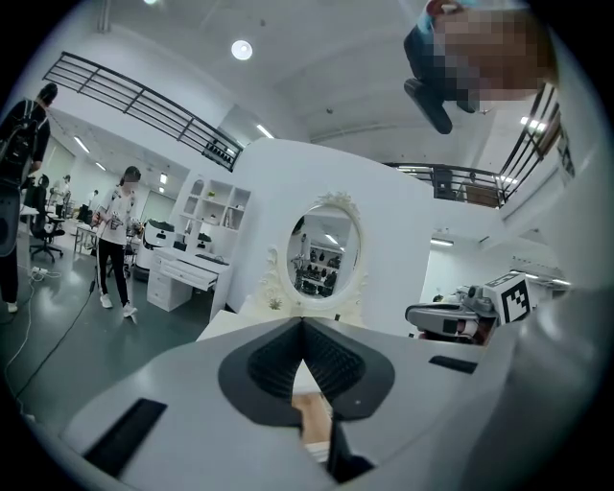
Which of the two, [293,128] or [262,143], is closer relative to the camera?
[262,143]

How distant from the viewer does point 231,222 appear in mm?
1913

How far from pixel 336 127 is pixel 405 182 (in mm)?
4909

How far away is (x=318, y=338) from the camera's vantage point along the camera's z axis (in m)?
0.082

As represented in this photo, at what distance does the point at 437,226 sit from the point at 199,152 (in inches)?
216.13

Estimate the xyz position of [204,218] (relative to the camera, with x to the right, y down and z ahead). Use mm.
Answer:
(-1475, -401, 1853)

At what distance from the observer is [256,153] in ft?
8.916

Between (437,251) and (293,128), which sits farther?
(293,128)

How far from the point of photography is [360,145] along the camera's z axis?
15.627 feet

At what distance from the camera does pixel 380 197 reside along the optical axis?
1.175 meters

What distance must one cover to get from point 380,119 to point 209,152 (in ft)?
17.046

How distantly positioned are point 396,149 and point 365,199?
531.1 cm

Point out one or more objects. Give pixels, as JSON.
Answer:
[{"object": "oval mirror", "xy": [325, 251]}]

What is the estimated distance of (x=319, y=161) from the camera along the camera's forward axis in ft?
5.531

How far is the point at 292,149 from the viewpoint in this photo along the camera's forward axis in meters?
2.098

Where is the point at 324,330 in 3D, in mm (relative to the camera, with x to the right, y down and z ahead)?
(12, 54, 83)

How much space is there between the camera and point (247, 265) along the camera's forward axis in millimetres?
1863
